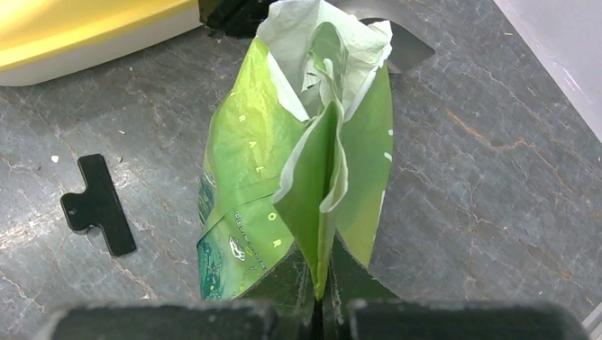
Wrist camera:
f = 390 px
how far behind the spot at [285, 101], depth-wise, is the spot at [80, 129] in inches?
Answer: around 8.1 inches
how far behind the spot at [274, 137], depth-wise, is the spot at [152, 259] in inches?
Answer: around 7.2 inches
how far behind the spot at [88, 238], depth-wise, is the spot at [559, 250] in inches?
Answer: around 2.7 inches
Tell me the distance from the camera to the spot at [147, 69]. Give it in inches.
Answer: around 16.5 inches
